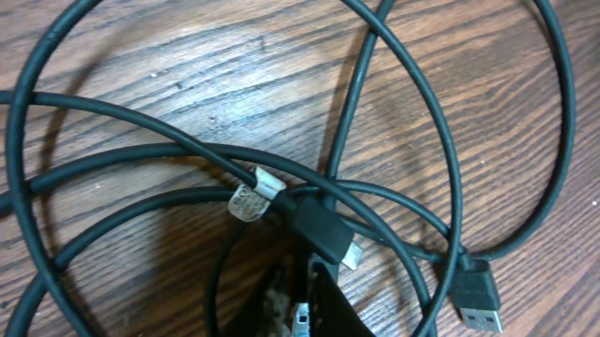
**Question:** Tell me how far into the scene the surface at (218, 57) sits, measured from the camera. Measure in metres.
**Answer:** 0.101m

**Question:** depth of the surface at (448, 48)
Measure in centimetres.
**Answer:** 12.3cm

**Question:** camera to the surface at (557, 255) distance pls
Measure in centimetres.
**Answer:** 13.2cm

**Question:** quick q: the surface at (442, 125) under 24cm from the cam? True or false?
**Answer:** true

